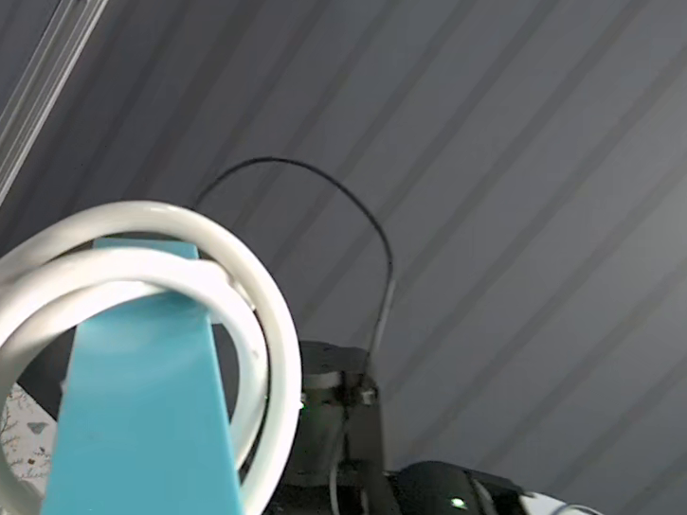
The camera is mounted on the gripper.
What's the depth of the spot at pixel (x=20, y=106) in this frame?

about 68.1 centimeters

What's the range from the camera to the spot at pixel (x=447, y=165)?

about 68.3 centimeters

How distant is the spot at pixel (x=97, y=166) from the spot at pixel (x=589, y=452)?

about 57.3 centimeters

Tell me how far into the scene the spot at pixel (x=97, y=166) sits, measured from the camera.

about 70.4 centimeters

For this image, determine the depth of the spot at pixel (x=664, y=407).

about 69.9 centimeters

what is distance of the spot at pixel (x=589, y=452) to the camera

about 70.8 centimeters

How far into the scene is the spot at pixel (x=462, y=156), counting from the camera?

about 68.2 centimeters

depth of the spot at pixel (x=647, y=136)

about 67.1 centimeters

